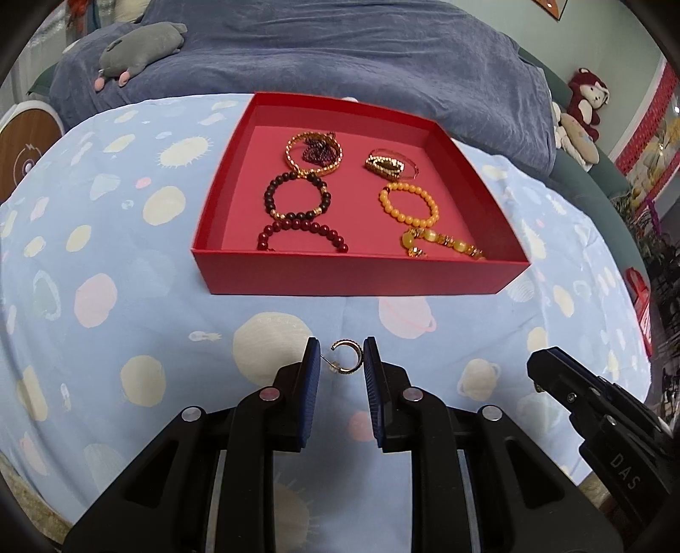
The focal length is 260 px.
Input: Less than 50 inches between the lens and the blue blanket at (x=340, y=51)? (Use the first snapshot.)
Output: yes
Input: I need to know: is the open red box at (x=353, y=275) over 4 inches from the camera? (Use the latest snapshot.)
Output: yes
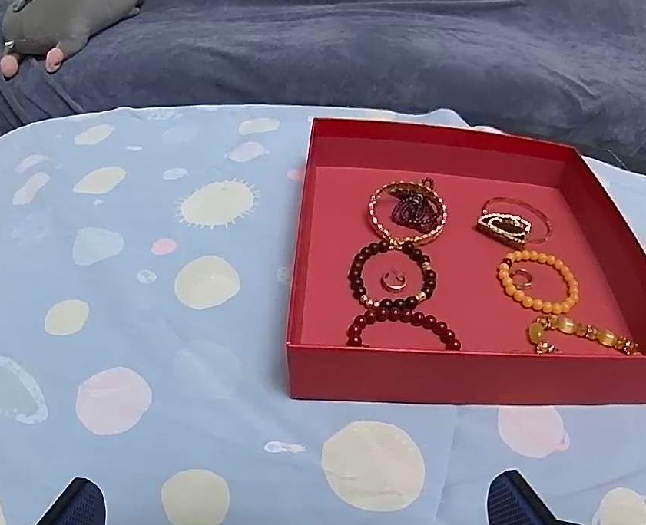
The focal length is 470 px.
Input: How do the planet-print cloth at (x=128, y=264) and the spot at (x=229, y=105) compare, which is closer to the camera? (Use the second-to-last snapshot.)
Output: planet-print cloth at (x=128, y=264)
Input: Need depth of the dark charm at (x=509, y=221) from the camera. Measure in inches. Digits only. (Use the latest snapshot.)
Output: 13.6
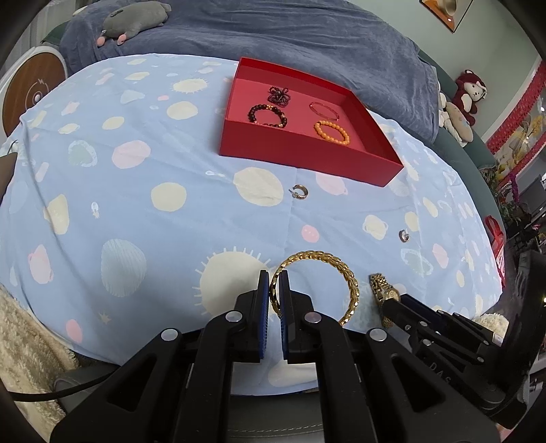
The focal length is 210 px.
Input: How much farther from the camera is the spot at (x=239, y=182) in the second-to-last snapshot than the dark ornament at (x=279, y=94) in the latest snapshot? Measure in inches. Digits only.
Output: 3.4
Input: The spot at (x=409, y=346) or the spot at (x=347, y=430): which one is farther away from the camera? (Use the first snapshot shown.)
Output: spot at (x=409, y=346)
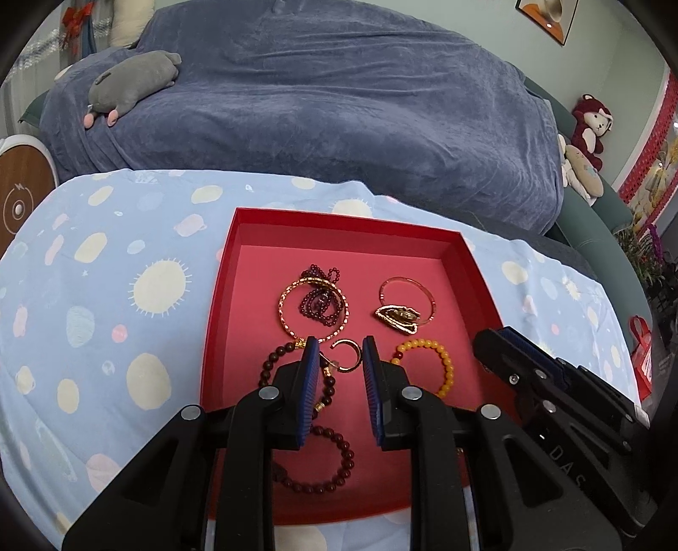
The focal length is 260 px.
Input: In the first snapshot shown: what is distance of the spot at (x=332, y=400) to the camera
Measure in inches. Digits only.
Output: 5.6
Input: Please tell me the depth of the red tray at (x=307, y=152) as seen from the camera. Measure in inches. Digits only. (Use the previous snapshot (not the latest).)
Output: 8.8
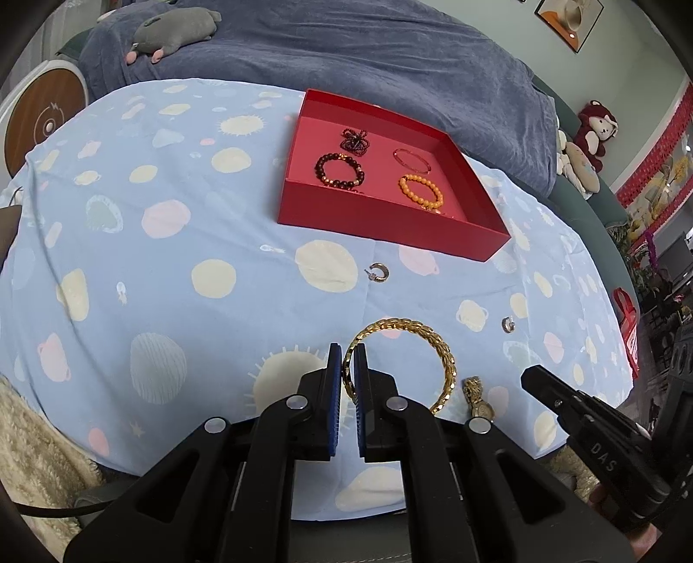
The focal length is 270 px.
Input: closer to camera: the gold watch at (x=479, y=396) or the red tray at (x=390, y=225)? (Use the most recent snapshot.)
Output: gold watch
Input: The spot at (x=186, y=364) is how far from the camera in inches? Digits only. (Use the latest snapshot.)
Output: 5.5
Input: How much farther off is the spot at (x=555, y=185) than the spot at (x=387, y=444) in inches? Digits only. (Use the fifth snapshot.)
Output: 38.4
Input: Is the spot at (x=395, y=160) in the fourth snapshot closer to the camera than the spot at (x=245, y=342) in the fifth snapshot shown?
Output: no
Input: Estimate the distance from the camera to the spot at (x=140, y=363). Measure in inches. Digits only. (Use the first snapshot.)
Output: 4.8
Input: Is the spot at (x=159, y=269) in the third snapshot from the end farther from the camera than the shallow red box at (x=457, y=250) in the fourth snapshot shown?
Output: no
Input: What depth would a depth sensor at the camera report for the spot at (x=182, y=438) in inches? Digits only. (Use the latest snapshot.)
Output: 4.5
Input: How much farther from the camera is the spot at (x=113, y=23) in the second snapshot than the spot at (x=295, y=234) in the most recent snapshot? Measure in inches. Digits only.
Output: 32.4
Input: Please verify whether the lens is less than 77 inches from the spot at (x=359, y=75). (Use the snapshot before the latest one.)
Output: yes
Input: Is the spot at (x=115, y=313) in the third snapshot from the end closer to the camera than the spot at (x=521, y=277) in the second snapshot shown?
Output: yes
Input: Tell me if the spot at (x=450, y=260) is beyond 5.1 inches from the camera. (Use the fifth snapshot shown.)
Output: yes
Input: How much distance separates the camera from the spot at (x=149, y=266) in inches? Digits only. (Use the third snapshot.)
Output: 5.5
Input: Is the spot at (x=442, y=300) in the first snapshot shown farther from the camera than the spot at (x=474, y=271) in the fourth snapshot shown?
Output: no
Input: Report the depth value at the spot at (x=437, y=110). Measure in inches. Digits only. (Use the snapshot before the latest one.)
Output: 34.4
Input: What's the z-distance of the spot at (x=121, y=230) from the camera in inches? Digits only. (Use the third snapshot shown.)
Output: 5.7
